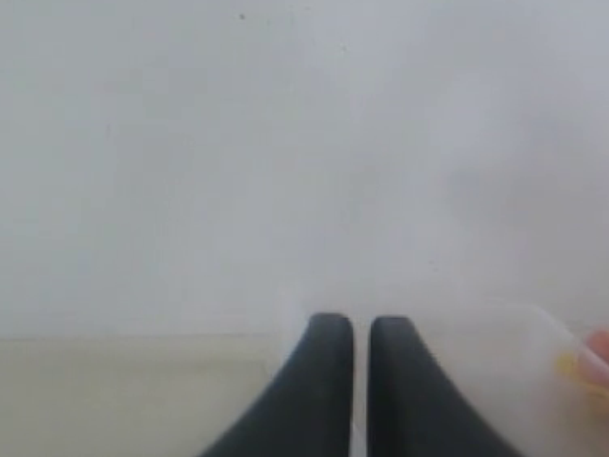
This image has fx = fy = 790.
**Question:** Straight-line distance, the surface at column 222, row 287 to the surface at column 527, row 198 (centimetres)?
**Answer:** I'd say 27.5 cm.

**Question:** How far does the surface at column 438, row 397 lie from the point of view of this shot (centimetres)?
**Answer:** Depth: 8.9 cm.

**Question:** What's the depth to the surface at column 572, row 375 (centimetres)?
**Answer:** The camera is 58.2 cm from the surface at column 572, row 375.

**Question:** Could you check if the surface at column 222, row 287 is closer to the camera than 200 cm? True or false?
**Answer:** true

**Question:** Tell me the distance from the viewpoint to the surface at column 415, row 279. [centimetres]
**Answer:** Maybe 70.1 cm.

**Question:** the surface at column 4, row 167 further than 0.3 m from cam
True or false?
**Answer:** true

